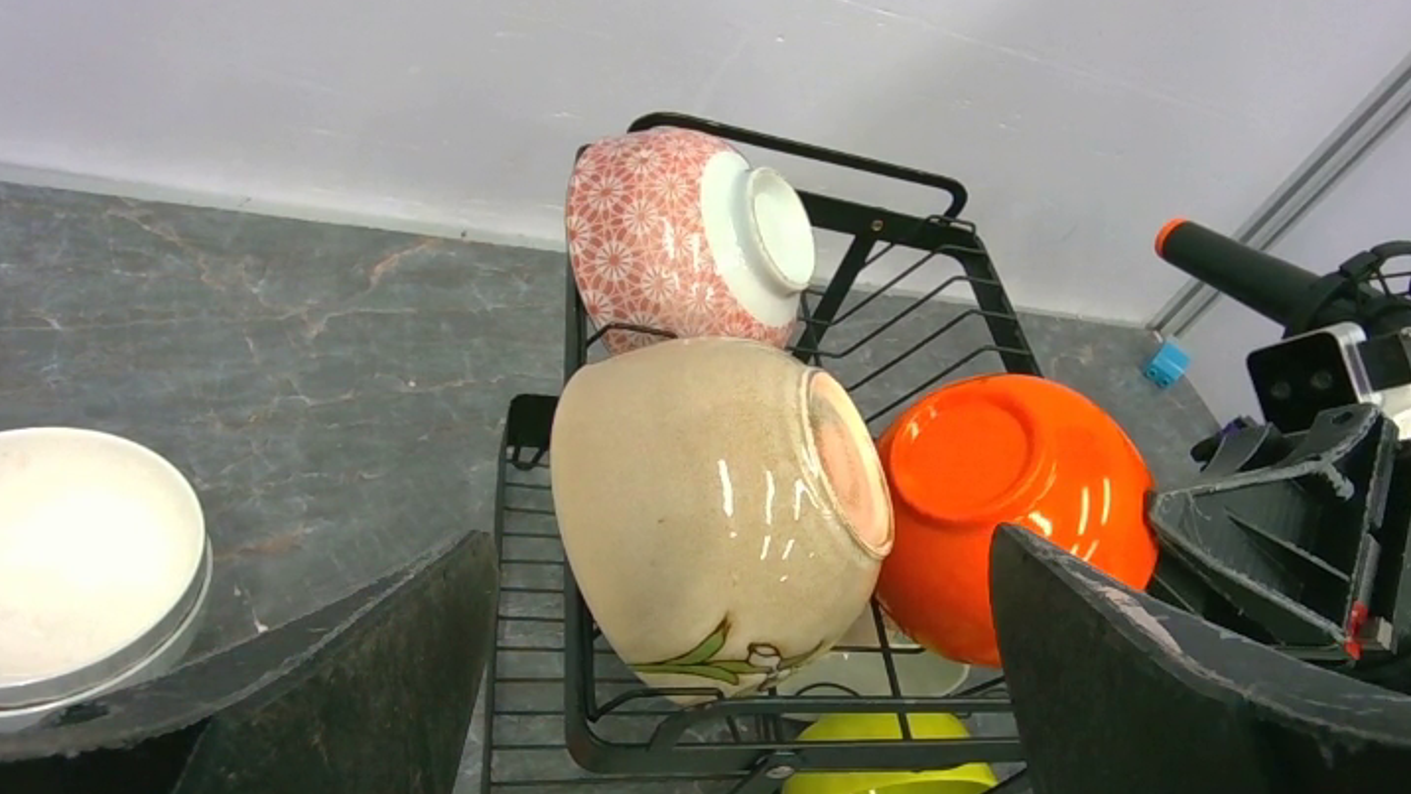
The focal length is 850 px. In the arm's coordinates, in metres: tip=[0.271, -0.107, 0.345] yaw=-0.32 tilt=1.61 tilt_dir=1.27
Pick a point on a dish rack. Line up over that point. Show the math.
Dish rack: at (588, 743)
Going straight down, the gripper lands at: (611, 754)
Error right in the image ≈ -0.007 m
Error up in the image ≈ 0.002 m
Image right, in the arm's axes = (cos(yaw), sin(yaw)) = (cos(-0.32), sin(-0.32)) = (0.949, -0.315)
Image up, in the arm's axes = (-sin(yaw), cos(yaw)) = (0.315, 0.949)
Move = error right × image right + error up × image up = -0.007 × (0.949, -0.315) + 0.002 × (0.315, 0.949) = (-0.006, 0.004) m
New position = tip + move = (0.271, -0.107) + (-0.006, 0.004) = (0.265, -0.103) m
Distance to move = √((-0.006)² + 0.004²) = 0.007 m
Lined up already (within 0.02 m)? 0.007 < 0.02, so yes
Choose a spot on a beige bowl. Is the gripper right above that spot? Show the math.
Beige bowl: at (716, 469)
Going straight down, the gripper lands at: (611, 754)
Error right in the image ≈ 0.009 m
Error up in the image ≈ 0.056 m
Image right, in the arm's axes = (cos(yaw), sin(yaw)) = (cos(-0.32), sin(-0.32)) = (0.949, -0.315)
Image up, in the arm's axes = (-sin(yaw), cos(yaw)) = (0.315, 0.949)
Move = error right × image right + error up × image up = 0.009 × (0.949, -0.315) + 0.056 × (0.315, 0.949) = (0.026, 0.050) m
New position = tip + move = (0.271, -0.107) + (0.026, 0.050) = (0.297, -0.057) m
Distance to move = √(0.026² + 0.050²) = 0.056 m
Lined up (within 0.02 m)? 0.056 ≥ 0.02, so no
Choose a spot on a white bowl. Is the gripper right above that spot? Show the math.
White bowl: at (56, 542)
Going straight down, the gripper lands at: (611, 754)
Error right in the image ≈ -0.214 m
Error up in the image ≈ 0.121 m
Image right, in the arm's axes = (cos(yaw), sin(yaw)) = (cos(-0.32), sin(-0.32)) = (0.949, -0.315)
Image up, in the arm's axes = (-sin(yaw), cos(yaw)) = (0.315, 0.949)
Move = error right × image right + error up × image up = -0.214 × (0.949, -0.315) + 0.121 × (0.315, 0.949) = (-0.165, 0.182) m
New position = tip + move = (0.271, -0.107) + (-0.165, 0.182) = (0.106, 0.075) m
Distance to move = √((-0.165)² + 0.182²) = 0.246 m
Lined up (within 0.02 m)? 0.246 ≥ 0.02, so no
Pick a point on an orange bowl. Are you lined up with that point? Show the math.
Orange bowl: at (1006, 454)
Going straight down, the gripper lands at: (611, 754)
Error right in the image ≈ 0.113 m
Error up in the image ≈ 0.100 m
Image right, in the arm's axes = (cos(yaw), sin(yaw)) = (cos(-0.32), sin(-0.32)) = (0.949, -0.315)
Image up, in the arm's axes = (-sin(yaw), cos(yaw)) = (0.315, 0.949)
Move = error right × image right + error up × image up = 0.113 × (0.949, -0.315) + 0.100 × (0.315, 0.949) = (0.139, 0.059) m
New position = tip + move = (0.271, -0.107) + (0.139, 0.059) = (0.410, -0.048) m
Distance to move = √(0.139² + 0.059²) = 0.151 m
Lined up (within 0.02 m)? 0.151 ≥ 0.02, so no
